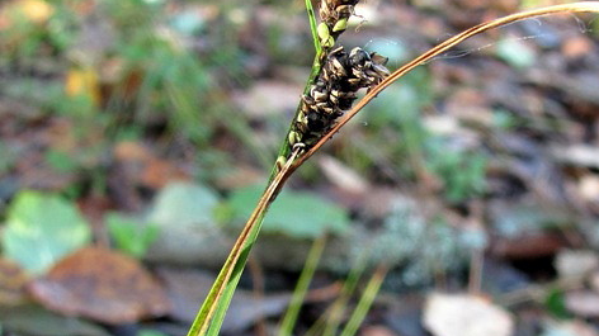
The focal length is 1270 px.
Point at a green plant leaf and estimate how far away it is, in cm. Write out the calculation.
Location: (296, 213)
Endpoints: (229, 200), (349, 223)
Size in the image = sqrt((349 - 229)^2 + (223 - 200)^2) = 122 px
Physical size: about 4.6 cm
Depth = focal length * physical size / size in the image = 1270 * 4.6 / 122 = 47.9 cm
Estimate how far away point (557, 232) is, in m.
0.573
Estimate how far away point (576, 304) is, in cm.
53.6
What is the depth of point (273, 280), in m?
0.486
